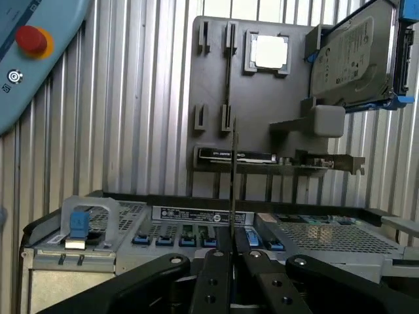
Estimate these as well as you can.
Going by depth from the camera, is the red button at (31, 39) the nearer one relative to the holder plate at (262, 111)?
Yes.
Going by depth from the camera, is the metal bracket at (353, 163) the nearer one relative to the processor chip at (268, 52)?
Yes.
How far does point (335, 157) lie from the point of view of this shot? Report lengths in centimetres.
29.9 centimetres.
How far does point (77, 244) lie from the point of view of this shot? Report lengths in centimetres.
20.7 centimetres.
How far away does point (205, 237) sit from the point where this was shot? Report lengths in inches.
12.3 inches.
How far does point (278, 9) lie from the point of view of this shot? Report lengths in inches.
14.6 inches.
